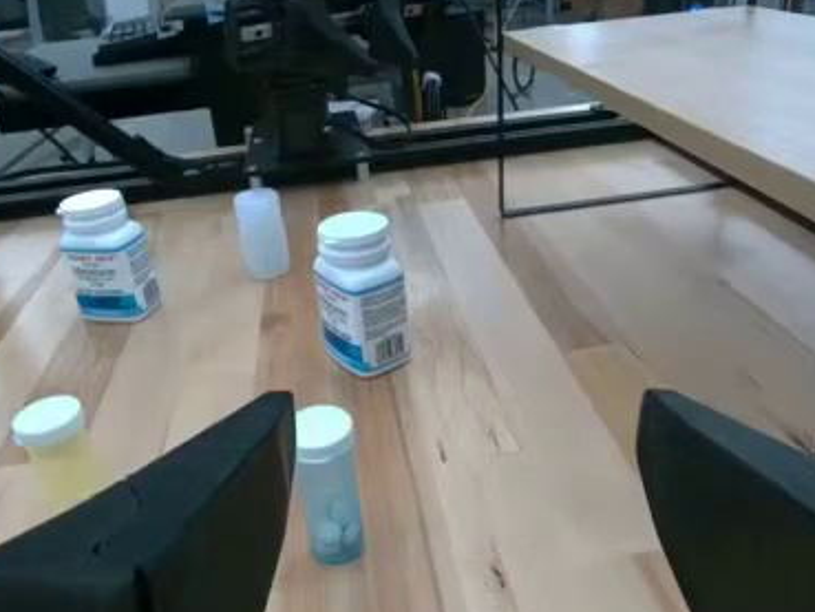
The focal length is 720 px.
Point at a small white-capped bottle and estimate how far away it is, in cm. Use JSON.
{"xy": [102, 237], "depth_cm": 46.8}
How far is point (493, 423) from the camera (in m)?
0.365
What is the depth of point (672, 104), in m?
0.308
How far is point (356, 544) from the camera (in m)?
0.293
